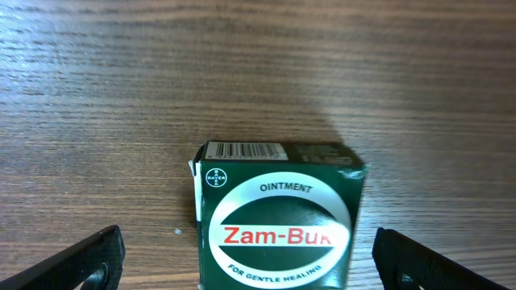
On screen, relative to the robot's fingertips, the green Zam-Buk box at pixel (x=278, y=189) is higher.
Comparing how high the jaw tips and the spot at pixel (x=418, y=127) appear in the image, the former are lower.
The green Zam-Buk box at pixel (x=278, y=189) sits 20mm from the gripper's fingertips.
